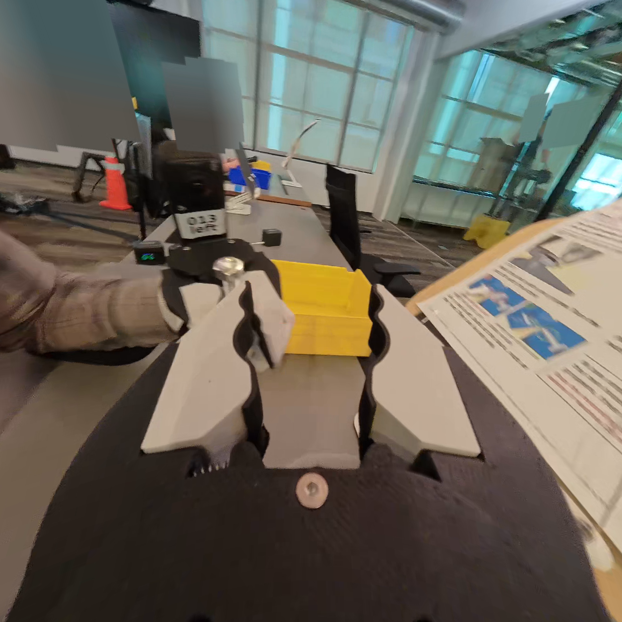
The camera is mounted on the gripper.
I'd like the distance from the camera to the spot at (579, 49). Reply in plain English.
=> The depth is 11.2 feet.
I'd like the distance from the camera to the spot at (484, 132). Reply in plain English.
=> The depth is 15.3 feet.
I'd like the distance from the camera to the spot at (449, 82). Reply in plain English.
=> The depth is 13.7 feet.
